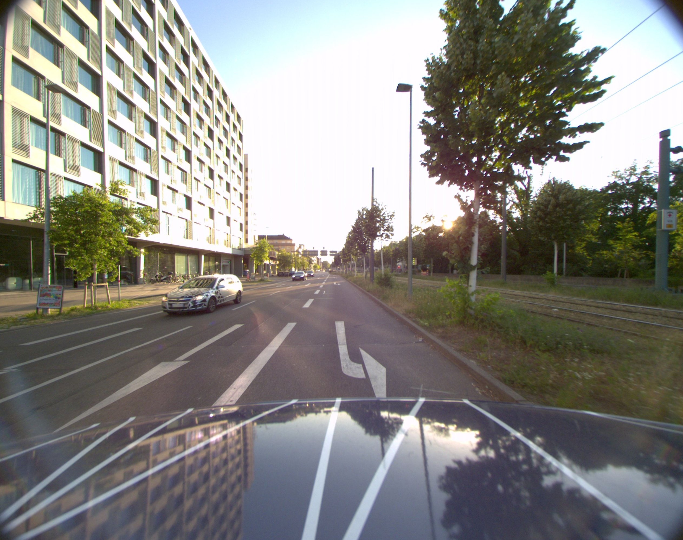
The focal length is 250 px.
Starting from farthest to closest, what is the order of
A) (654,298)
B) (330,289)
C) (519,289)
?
1. (330,289)
2. (519,289)
3. (654,298)

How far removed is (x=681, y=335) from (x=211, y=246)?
3925cm

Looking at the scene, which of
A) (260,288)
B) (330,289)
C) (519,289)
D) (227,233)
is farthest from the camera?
(227,233)

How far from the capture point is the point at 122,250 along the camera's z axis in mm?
11842

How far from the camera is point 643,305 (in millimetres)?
9496

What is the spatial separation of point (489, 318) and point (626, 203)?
65.4m

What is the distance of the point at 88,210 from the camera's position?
9.79 meters

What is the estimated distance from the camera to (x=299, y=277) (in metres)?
37.3

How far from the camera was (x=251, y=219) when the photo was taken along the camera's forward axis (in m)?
79.8

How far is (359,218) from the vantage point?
25410 mm

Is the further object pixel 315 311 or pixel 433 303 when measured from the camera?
pixel 315 311

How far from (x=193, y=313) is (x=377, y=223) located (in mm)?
10827

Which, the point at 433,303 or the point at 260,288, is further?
the point at 260,288

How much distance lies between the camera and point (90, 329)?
304 inches

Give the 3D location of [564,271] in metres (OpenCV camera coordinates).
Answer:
(24.58, 0.22, 27.52)

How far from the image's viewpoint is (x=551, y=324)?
21.7ft

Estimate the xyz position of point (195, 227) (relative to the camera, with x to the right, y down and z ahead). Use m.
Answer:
(-18.99, -5.44, 31.93)

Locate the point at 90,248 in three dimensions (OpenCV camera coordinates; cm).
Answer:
(-1029, -86, 1000)

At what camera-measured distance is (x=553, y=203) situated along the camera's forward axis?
15.3 m

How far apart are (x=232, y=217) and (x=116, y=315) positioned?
34.3 meters

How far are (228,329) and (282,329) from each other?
165 centimetres

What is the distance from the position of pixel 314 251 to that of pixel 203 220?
40.7 metres
